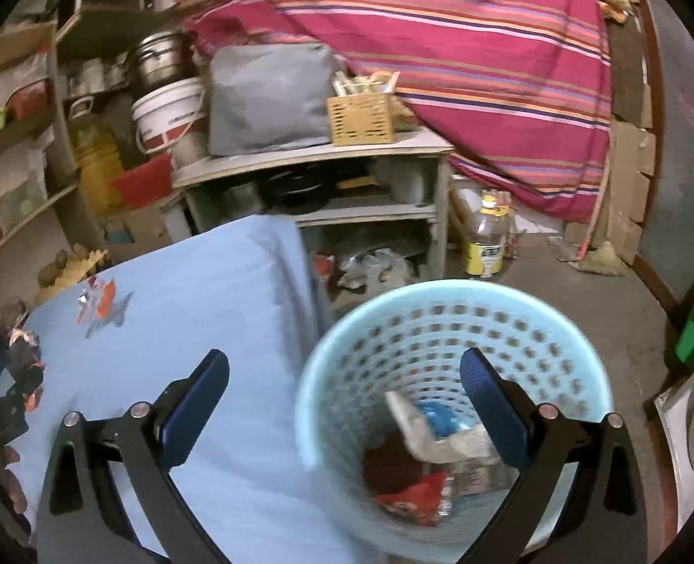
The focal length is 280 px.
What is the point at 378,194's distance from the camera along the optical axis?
2.749ft

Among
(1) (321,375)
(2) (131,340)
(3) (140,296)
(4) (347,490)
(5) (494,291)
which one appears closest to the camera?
(4) (347,490)

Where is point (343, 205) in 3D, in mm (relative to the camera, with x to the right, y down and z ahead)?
(-10, -227, 820)

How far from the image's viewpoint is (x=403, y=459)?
307 millimetres

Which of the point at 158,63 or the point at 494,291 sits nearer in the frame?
the point at 494,291

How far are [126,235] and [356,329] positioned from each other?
84.2cm

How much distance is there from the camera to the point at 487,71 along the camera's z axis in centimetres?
69.7

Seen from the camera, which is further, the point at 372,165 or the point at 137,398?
the point at 372,165

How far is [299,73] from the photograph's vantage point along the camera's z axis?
0.577 metres

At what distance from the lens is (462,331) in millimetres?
291

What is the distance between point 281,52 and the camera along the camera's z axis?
0.553 m

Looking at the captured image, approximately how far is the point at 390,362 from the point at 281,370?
127 mm

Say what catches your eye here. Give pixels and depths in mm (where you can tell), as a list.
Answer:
- light blue mesh basket (451,302)
- wooden box (362,119): 599 mm
- white bucket (168,115): 701 mm
- orange-and-clear wrapper (99,302)
- grey bag (268,96): 621 mm
- floor (535,275): 1000 mm

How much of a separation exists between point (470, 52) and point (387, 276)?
87.7 centimetres

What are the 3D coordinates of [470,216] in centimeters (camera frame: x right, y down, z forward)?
(45.4, -23.6, 94.9)

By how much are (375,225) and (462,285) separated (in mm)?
826

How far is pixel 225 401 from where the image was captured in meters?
0.209

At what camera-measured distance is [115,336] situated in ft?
0.934
